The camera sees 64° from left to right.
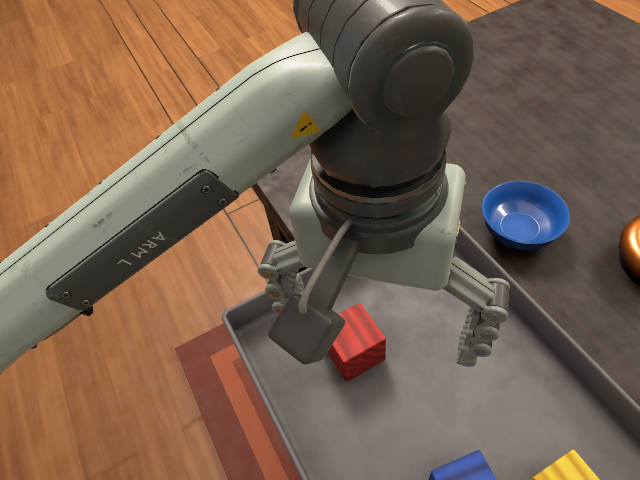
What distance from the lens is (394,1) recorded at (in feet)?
0.527

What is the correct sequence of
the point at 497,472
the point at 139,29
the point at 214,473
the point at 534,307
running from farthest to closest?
the point at 139,29
the point at 214,473
the point at 534,307
the point at 497,472

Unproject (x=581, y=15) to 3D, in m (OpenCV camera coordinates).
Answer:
(0.517, -0.444, 1.004)

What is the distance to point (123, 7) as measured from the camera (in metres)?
2.795

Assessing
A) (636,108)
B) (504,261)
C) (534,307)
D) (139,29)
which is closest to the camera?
(534,307)

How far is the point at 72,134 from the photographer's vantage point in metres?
2.146

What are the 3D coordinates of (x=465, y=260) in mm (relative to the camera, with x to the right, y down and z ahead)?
(192, 27, 669)

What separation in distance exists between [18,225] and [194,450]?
3.675ft

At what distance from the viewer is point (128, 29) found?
264.2cm

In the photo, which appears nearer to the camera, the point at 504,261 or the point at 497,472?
the point at 497,472

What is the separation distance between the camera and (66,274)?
8.07 inches

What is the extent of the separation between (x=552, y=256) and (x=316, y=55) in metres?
0.581

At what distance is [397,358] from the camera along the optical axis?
0.597 m

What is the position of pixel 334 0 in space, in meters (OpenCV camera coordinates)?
(0.005, -0.083, 0.177)

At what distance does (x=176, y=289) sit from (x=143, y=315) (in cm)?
12.5

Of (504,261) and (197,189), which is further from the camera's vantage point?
(504,261)

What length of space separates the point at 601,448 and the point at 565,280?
0.681ft

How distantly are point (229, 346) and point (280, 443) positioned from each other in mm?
318

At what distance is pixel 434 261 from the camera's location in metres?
0.250

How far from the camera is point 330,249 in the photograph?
8.80 inches

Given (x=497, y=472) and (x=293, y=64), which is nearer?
(x=293, y=64)

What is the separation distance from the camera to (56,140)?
2.131 m

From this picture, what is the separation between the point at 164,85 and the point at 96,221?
2298mm
